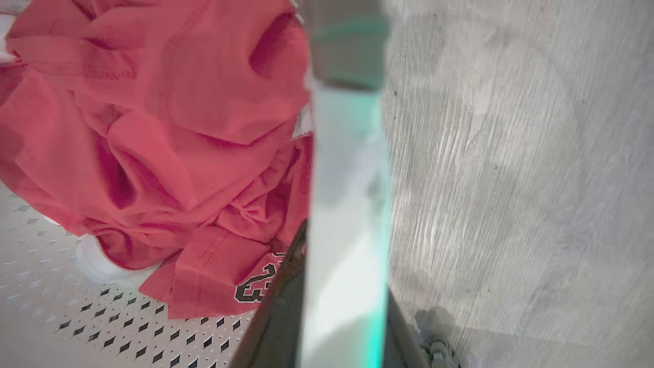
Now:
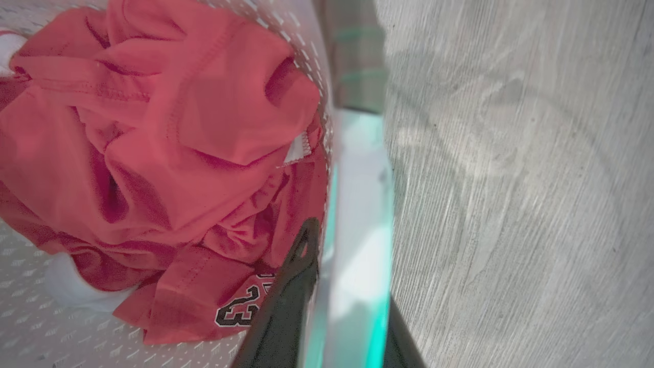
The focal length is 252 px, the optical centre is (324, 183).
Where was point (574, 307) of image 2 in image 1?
[551, 157]
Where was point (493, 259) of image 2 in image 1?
[485, 123]
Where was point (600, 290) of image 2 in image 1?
[572, 142]
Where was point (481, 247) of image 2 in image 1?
[475, 114]
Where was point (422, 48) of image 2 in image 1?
out of view
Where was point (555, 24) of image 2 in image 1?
out of view
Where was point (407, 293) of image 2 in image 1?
[420, 158]
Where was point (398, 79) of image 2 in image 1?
out of view
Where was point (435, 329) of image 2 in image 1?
[443, 185]
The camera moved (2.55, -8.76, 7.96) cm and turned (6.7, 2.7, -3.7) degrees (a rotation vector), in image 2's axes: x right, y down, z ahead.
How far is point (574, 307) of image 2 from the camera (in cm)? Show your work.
In image 1: (551, 157)
Lens distortion: too large to triangulate
Estimated depth ≈ 20.6 cm
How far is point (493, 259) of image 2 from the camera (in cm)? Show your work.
In image 1: (485, 123)
Lens distortion: small
With the camera's turn undone = (485, 123) rotated by (-6.7, -2.7, 3.7) degrees = (468, 164)
Parallax in y = 164 - 259 = -95 px
Pixels from centre = 164 - 183 = -19 px
Depth = (focal length · move down - pixels from centre · move ahead) / parallax = (252 · (-8.76) - (-19) · 7.96) / (-95) = (-2207.52 - (-151.24)) / (-95) = -2056.28 / (-95) = 21.6 cm
